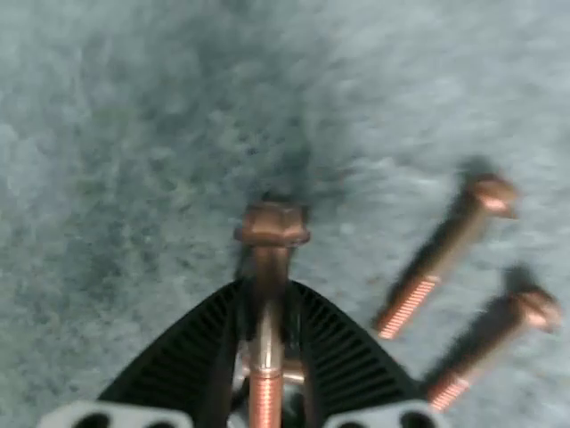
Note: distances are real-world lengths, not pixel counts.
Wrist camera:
What's the length of the vector from point (127, 138) to point (445, 132)? Roughly is fine. Answer in a sentence.
From point (127, 138) to point (445, 132) it is 124 mm.
closest to cam between the grey carpet at (108, 134) and the copper-coloured bolt at (269, 227)? Answer in a sentence.
Of the grey carpet at (108, 134) and the copper-coloured bolt at (269, 227), the shallower in depth is the copper-coloured bolt.
Based on this photo, what's the distance between the grey carpet at (108, 134) and the copper-coloured bolt at (269, 227)? Roughly is fine. Answer in a sentence.
The vector from the grey carpet at (108, 134) to the copper-coloured bolt at (269, 227) has a length of 77 mm.
Report the depth value at point (445, 132). Roughly is fine. Answer in a sentence.
The distance from the camera to point (445, 132) is 163 mm.
I'm checking: point (484, 306) further than 300 mm from the camera?
no
What is the distance between the camera and point (372, 223)? Roughly is fine. Answer in a sentence.
In camera coordinates, point (372, 223) has a depth of 158 mm.
How much distance separates the camera from point (408, 371)? Roughly is fine. Answer in a sentence.
From where the picture was taken, point (408, 371) is about 157 mm away.
